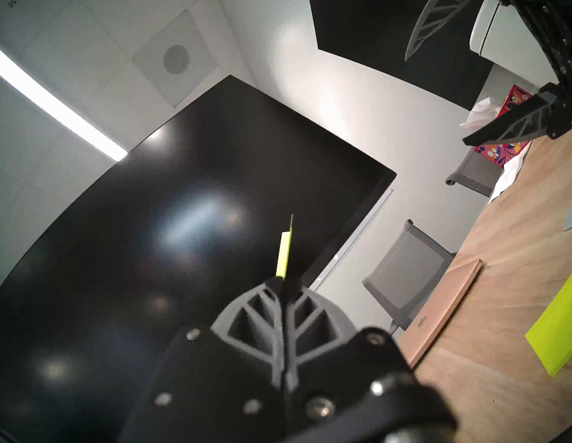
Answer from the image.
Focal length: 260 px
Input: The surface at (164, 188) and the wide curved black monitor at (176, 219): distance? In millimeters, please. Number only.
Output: 57
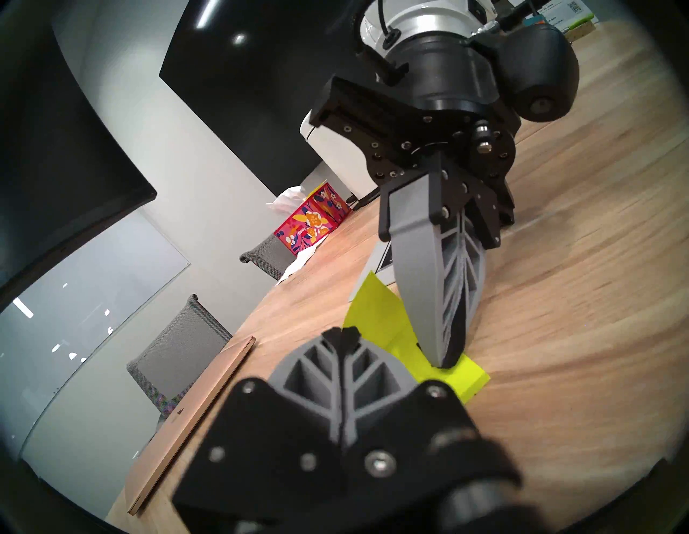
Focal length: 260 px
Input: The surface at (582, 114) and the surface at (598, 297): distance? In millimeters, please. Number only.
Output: 230
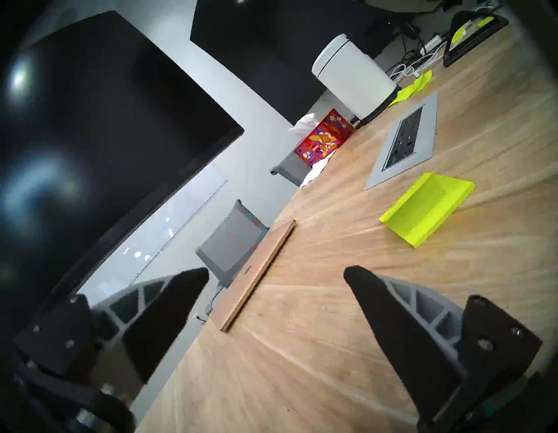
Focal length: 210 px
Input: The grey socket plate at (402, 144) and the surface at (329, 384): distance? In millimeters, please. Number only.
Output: 365
